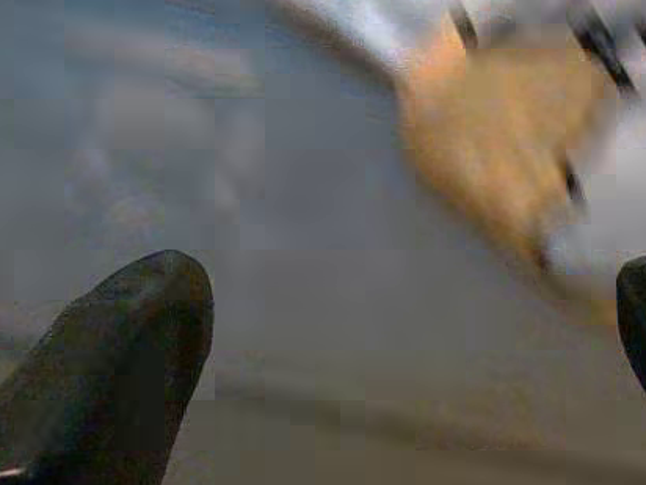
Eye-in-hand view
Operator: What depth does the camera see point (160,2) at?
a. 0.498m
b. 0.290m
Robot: b
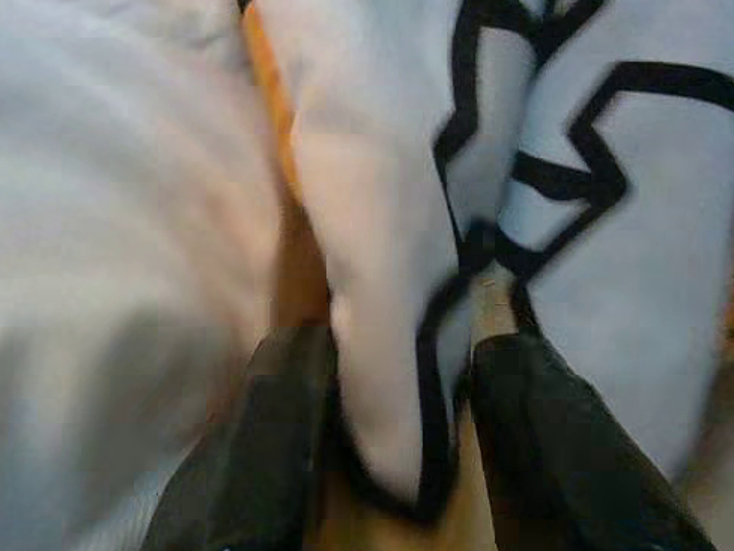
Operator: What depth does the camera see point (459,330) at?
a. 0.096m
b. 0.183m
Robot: a
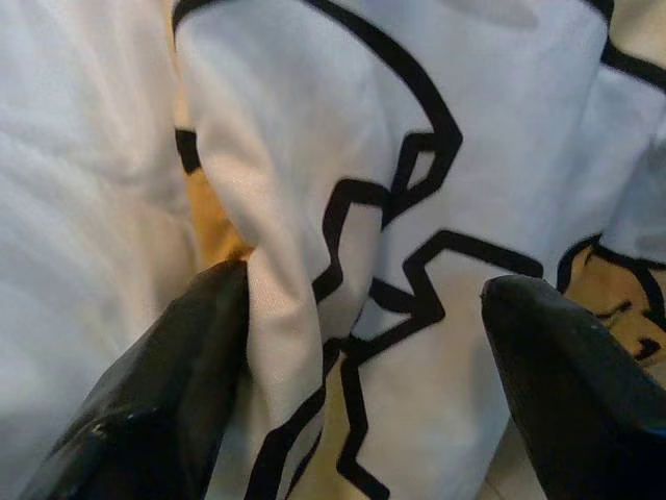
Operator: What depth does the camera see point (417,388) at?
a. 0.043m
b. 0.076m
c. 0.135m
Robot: c
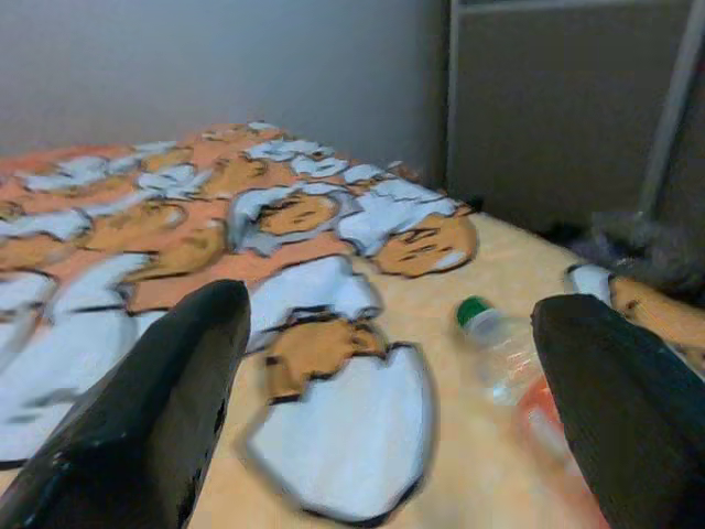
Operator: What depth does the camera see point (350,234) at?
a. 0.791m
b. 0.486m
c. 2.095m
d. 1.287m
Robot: b
